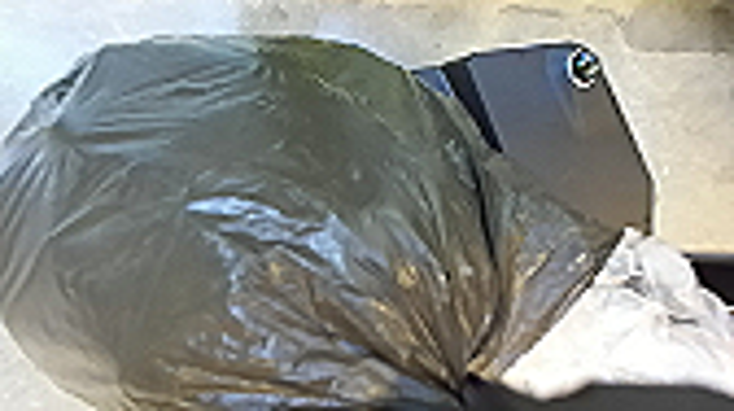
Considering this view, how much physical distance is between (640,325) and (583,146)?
0.49 meters

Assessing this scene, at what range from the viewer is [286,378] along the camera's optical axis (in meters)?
0.12

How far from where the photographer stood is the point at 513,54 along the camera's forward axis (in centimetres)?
55.9

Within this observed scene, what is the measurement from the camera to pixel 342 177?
0.15 metres

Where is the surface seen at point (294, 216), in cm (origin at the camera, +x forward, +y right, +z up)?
(13.9, -2.5, -0.4)

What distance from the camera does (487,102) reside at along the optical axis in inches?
20.59

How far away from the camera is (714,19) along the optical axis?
1.26m

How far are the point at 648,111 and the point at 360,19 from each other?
85.1 centimetres

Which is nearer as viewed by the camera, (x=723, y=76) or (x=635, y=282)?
(x=635, y=282)

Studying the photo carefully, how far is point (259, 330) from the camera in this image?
12.6 centimetres

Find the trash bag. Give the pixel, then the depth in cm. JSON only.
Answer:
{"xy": [264, 207], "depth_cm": 14.4}

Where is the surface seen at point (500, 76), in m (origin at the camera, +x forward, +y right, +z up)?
(0.541, 0.182, 0.176)

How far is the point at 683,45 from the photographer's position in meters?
1.19

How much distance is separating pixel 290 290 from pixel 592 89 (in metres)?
0.61

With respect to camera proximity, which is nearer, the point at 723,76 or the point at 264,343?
the point at 264,343

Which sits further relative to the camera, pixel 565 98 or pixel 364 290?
pixel 565 98

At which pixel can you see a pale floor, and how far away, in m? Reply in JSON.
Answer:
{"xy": [688, 111], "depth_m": 1.151}

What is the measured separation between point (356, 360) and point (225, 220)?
0.223 ft

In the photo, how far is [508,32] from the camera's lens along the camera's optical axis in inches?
36.33
